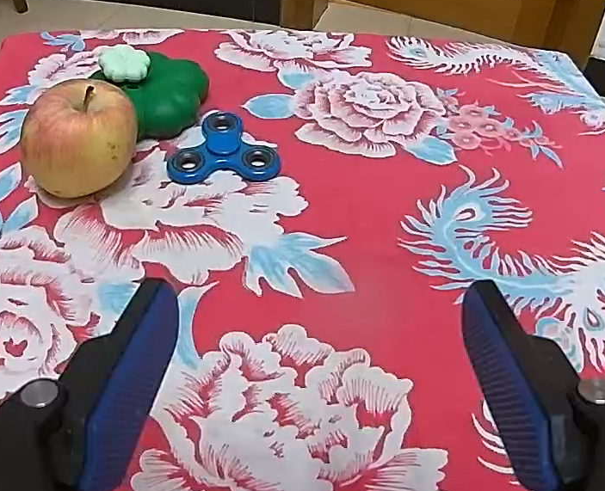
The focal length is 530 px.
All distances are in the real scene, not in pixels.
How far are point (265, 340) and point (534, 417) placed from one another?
192 mm

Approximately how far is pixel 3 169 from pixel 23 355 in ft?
0.50

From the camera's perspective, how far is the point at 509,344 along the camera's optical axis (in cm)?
9.3

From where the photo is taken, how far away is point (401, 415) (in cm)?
23.6

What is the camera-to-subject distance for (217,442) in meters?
0.23

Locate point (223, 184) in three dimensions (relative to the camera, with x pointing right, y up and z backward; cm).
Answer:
(-5.0, 3.8, -33.0)

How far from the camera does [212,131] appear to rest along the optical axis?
0.35 m

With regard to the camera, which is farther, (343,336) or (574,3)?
(574,3)

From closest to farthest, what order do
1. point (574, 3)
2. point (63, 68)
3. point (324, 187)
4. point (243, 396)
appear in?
point (243, 396)
point (324, 187)
point (63, 68)
point (574, 3)

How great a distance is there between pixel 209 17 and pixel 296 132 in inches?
56.83

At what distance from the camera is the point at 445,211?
0.32 metres

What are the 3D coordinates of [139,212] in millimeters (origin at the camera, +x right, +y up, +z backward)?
(-98, 18, -309)

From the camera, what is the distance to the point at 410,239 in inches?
12.03

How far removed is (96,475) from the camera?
72mm

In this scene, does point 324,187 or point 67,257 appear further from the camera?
point 324,187

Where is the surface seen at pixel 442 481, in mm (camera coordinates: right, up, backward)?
(60, -108, -215)

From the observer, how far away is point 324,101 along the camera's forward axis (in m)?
0.39

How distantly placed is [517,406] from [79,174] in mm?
262

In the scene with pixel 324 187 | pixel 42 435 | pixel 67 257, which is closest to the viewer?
pixel 42 435

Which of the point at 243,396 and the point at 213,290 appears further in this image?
the point at 213,290

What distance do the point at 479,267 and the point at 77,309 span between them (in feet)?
0.73

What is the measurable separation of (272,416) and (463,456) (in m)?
0.09

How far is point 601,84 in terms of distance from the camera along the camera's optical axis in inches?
56.29
